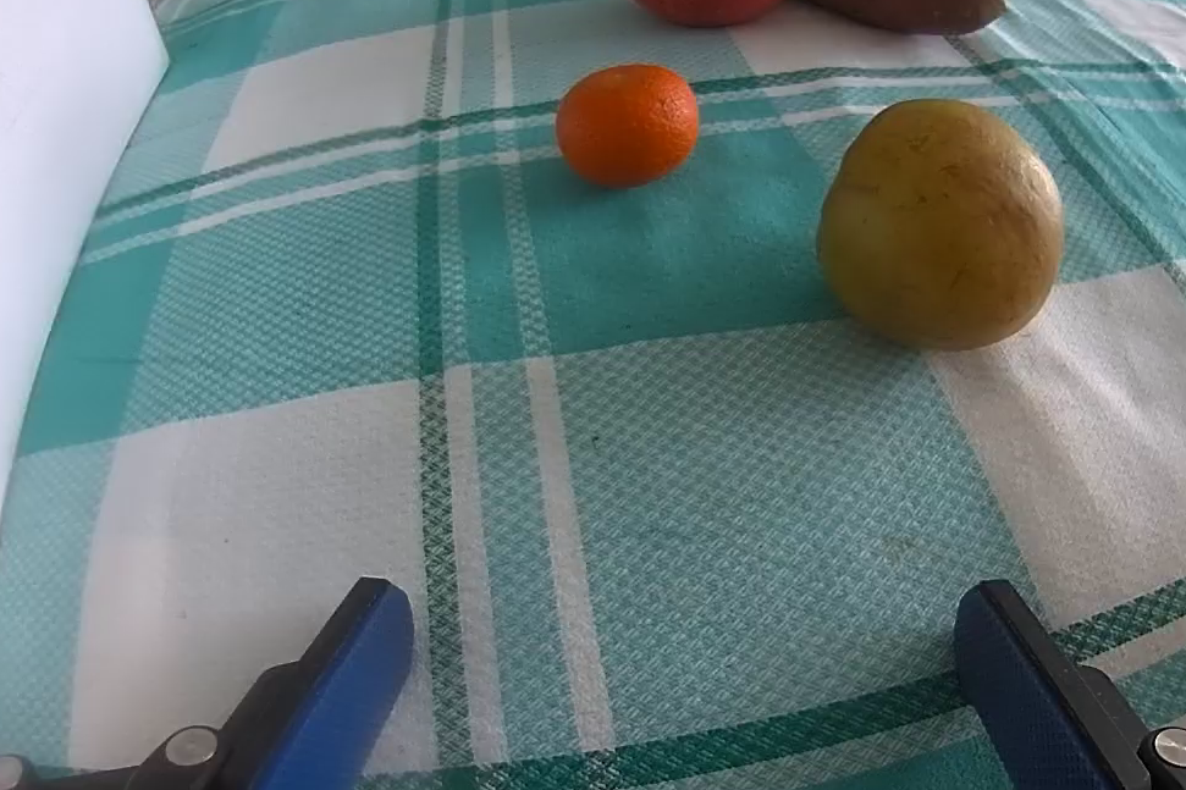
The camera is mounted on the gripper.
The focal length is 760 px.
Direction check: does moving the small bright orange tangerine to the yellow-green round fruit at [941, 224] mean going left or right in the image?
right

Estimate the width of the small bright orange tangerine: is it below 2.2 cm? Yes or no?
no

